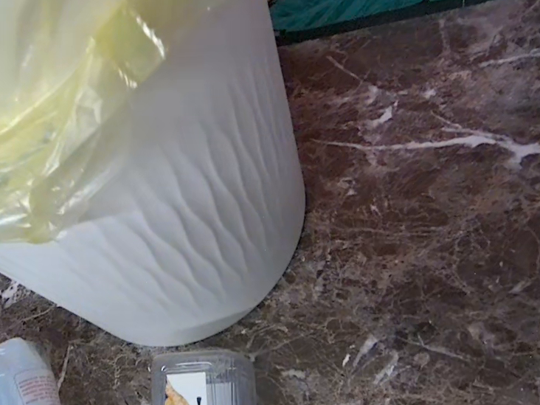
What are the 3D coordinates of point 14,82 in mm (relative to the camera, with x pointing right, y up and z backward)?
(-80, 35, -144)

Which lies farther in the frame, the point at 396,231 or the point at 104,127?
the point at 396,231

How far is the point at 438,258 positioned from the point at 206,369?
176mm

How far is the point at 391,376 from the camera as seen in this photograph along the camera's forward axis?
0.332 m

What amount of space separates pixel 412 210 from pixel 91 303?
23.5cm

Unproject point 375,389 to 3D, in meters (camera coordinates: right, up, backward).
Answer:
(0.063, -0.111, -0.330)

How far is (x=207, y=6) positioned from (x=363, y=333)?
24.4 cm

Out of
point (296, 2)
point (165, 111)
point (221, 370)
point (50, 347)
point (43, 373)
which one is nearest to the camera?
point (165, 111)

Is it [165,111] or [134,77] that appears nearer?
[134,77]

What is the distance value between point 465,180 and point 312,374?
0.555ft

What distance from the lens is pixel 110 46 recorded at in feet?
0.488

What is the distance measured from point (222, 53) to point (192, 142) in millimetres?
38

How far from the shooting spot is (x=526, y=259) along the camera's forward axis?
35.2 cm

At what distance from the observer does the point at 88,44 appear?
0.483 ft

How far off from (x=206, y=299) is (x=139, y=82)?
0.191 m

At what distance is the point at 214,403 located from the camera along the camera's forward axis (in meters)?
0.281

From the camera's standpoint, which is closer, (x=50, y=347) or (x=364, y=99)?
(x=50, y=347)

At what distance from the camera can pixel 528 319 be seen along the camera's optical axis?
334 millimetres

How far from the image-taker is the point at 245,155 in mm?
268

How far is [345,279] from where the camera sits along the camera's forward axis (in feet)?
1.218

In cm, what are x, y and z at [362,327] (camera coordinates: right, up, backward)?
(5.8, -7.9, -35.2)

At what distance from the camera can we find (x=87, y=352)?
1.269 ft

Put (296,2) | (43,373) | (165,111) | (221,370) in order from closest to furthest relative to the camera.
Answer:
(165,111) → (221,370) → (43,373) → (296,2)
